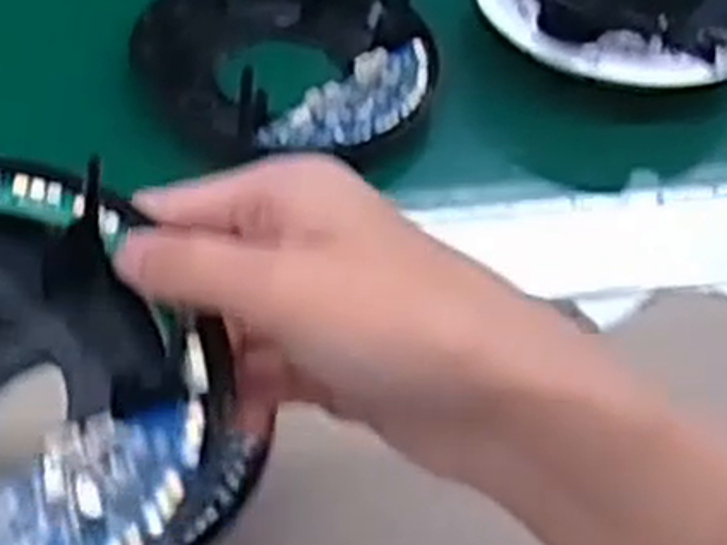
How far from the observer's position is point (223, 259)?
0.293m

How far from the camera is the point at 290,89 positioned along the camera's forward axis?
1.703ft

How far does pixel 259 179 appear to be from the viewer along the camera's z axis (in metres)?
0.316

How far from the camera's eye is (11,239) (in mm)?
325

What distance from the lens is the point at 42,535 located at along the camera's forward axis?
27.9cm

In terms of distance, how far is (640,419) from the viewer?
276mm

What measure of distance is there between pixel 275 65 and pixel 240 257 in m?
0.250

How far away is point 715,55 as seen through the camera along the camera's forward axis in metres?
0.530

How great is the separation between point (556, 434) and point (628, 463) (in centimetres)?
1.5

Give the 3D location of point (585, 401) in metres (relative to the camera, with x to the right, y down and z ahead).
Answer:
(0.045, 0.026, 0.274)

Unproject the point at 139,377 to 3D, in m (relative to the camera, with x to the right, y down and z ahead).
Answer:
(-0.052, 0.024, 0.299)

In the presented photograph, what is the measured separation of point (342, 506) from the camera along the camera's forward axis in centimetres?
38.8

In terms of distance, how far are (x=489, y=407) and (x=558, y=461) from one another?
0.061ft

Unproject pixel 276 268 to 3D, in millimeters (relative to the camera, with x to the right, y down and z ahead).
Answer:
(-20, -1, 285)

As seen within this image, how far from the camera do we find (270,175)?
315 mm

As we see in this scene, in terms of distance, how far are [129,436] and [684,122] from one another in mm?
345
